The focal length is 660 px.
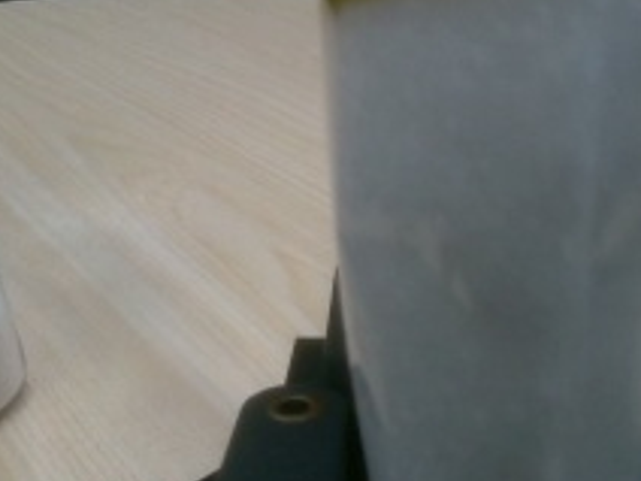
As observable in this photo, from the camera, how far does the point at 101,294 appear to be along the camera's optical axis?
25.4 cm

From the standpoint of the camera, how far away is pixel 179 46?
486 mm

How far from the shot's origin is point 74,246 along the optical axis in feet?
0.919

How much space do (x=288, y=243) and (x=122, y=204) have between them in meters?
0.082

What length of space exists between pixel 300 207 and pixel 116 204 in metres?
0.083

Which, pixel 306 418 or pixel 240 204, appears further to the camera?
pixel 240 204

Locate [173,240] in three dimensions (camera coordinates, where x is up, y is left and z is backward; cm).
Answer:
(0.0, 6.1, -28.4)

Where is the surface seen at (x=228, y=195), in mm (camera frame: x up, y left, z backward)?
(21, 43, -317)

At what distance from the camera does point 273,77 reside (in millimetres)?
443

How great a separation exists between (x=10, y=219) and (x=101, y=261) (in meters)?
0.056

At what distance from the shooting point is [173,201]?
0.312 m

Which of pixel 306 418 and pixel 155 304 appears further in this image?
pixel 155 304

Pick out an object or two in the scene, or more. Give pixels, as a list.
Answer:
- pouch [539,270]

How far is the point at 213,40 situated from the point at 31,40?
12.5 centimetres

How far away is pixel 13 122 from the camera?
376mm

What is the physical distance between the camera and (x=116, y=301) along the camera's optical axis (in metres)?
0.251

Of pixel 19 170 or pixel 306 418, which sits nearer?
pixel 306 418

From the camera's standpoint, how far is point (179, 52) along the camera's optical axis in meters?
0.474
